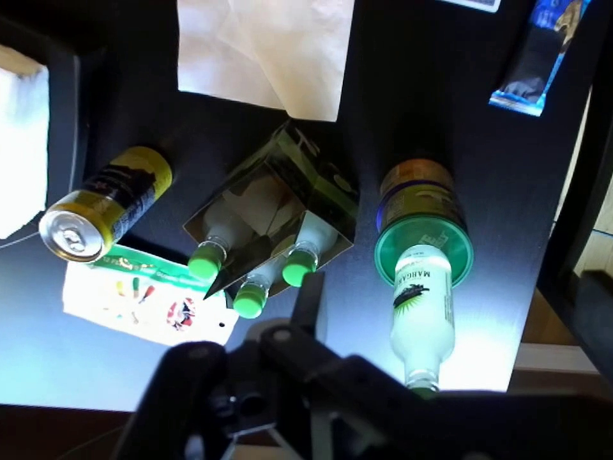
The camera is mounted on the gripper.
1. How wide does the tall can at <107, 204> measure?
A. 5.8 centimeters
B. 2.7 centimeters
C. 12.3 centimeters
A
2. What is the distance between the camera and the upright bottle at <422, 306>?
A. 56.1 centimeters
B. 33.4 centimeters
B
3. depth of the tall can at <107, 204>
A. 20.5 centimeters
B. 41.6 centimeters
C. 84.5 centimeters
B
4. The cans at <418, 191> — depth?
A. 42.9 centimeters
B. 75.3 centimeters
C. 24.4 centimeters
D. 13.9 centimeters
A
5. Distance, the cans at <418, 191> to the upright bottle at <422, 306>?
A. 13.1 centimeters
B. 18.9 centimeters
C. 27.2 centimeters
A
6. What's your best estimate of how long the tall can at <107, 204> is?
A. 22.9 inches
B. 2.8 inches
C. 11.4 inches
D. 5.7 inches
D
